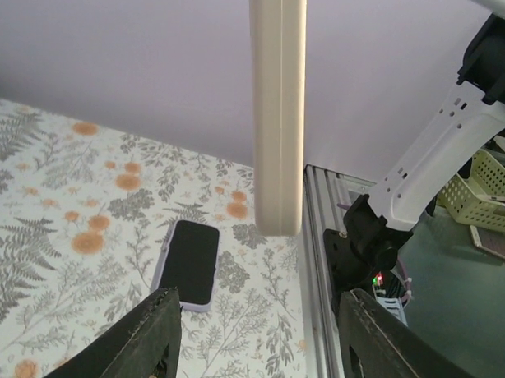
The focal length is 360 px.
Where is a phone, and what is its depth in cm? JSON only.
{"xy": [187, 265], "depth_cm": 50.0}
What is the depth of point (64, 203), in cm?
53.6
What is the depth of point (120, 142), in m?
0.693
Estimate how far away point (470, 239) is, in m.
0.787
